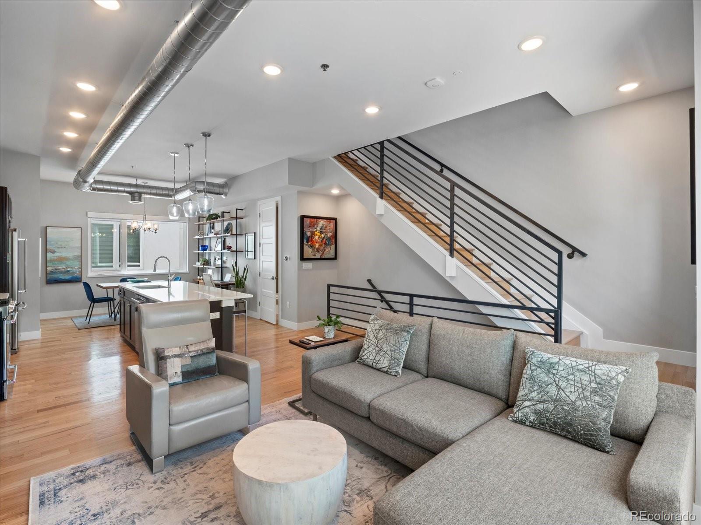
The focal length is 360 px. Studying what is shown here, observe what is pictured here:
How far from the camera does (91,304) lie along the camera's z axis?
24.0 ft

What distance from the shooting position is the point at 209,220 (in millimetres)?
8797

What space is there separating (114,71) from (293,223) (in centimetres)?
372

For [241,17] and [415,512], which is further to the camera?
[241,17]

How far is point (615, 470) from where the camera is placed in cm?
154

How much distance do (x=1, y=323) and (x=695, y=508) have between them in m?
5.37

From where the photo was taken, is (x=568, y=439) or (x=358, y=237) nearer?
(x=568, y=439)

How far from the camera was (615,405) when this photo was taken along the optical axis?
5.82 feet

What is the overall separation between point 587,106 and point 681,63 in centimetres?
90

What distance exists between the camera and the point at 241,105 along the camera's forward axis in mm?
3729

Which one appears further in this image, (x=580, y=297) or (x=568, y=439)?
(x=580, y=297)

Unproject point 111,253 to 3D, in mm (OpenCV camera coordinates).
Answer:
(-5542, -209, 8406)

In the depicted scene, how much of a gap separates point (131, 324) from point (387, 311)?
3.95 meters

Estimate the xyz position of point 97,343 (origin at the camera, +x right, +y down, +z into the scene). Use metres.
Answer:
(-3.89, 1.25, 5.55)

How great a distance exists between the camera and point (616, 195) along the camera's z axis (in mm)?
4031

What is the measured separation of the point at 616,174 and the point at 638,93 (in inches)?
32.3

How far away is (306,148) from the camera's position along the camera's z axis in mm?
5340

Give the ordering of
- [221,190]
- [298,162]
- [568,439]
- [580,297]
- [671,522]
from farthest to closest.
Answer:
[221,190], [298,162], [580,297], [568,439], [671,522]

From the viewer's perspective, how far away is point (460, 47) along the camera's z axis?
8.71ft

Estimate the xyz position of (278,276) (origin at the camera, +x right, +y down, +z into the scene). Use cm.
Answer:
(-139, 27, 696)

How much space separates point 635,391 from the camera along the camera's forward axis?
5.90ft

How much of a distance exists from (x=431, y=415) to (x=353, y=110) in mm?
3126

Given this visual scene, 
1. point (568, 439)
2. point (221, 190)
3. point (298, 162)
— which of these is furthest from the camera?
point (221, 190)
